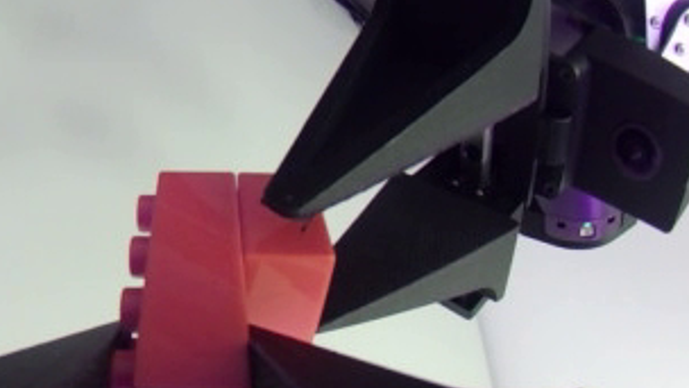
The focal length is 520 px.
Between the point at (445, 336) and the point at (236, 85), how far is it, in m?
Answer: Around 0.439 metres.
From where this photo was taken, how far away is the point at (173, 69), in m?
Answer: Around 0.467 metres.
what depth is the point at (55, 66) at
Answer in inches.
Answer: Around 13.5 inches.
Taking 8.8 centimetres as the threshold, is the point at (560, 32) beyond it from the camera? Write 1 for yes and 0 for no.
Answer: 1
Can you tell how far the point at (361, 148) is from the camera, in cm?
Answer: Around 10.5 centimetres.
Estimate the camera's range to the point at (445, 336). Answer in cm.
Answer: Around 70.2 centimetres.
